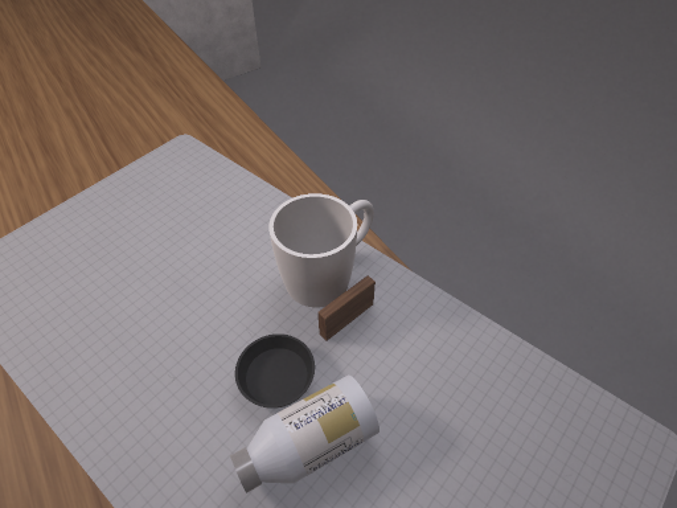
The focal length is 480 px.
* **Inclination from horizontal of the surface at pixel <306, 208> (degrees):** 89
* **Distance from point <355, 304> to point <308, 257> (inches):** 3.0
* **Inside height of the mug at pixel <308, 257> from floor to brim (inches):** 3.4
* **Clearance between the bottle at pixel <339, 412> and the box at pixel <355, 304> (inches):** 2.1
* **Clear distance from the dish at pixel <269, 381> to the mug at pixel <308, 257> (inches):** 1.7
